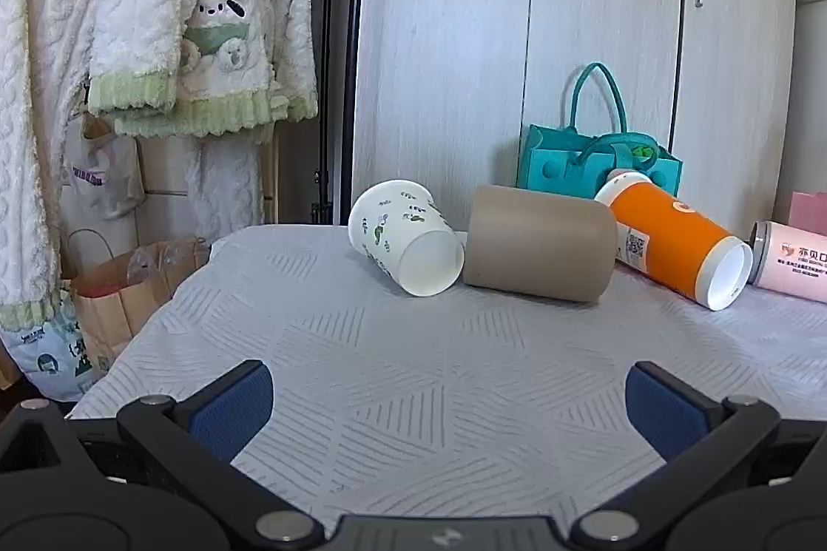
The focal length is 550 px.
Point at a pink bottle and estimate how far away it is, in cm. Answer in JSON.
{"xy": [796, 262], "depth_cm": 40.7}
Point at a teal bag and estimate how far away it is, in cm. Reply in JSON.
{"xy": [557, 162], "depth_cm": 91.3}
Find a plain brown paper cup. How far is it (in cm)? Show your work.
Location: (549, 245)
Edge pixels: (468, 233), (614, 255)
Apparent size = √((614 − 468)² + (255 − 233)²) = 148 px
Actual size ≈ 10.2 cm
Distance = focal length × actual size ÷ apparent size = 550 × 10.2 ÷ 148 = 37.9 cm
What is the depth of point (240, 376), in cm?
11.9
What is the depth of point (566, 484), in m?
0.205
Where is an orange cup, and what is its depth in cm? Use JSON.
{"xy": [680, 249], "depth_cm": 39.6}
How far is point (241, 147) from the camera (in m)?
1.015
